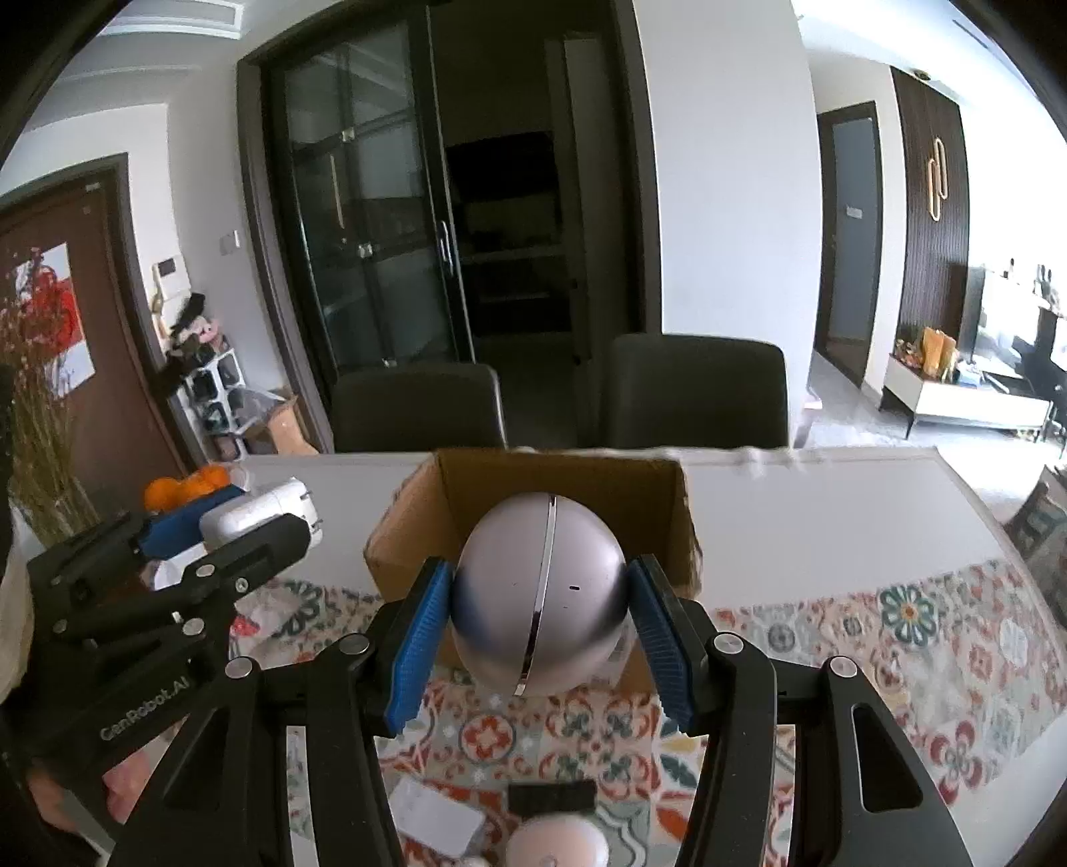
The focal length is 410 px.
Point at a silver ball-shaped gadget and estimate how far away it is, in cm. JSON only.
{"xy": [539, 591], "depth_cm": 10.5}
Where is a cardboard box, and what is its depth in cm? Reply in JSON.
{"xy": [635, 495], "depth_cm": 36.5}
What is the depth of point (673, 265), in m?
1.183
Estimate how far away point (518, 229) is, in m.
2.757
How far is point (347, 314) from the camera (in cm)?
153.0
